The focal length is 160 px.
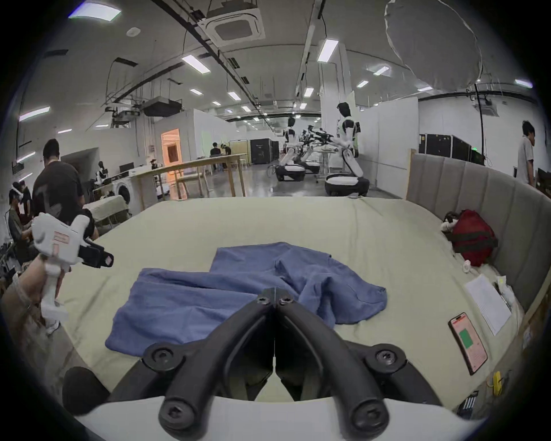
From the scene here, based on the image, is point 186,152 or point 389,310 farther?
point 186,152

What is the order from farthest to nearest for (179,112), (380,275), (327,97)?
(179,112), (327,97), (380,275)

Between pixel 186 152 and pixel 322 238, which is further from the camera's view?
pixel 186 152

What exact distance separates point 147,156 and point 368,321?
8460mm

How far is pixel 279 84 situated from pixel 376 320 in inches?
376.17

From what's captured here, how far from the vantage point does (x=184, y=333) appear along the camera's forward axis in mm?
230

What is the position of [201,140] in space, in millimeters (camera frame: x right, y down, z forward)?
(-3277, -3542, 6176)

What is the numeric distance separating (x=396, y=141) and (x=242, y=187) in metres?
2.744

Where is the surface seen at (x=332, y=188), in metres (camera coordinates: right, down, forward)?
(0.863, -0.488, 2.348)

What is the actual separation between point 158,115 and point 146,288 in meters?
7.826

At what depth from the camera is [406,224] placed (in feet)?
1.948

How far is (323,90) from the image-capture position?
14.104 feet

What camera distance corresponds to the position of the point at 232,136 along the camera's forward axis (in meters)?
7.899

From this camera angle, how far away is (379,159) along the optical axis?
2598 millimetres

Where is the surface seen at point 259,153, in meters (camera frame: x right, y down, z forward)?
(-0.809, -3.376, 7.724)

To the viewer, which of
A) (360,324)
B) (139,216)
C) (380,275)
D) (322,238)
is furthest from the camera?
(139,216)

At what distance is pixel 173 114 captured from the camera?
5243 mm

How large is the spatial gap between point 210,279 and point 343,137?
2499mm

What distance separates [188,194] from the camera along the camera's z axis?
3296 millimetres

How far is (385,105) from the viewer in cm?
201.8

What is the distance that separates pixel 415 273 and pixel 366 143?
11.515ft

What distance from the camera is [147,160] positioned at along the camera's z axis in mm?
5483

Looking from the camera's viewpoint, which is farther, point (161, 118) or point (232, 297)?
point (161, 118)
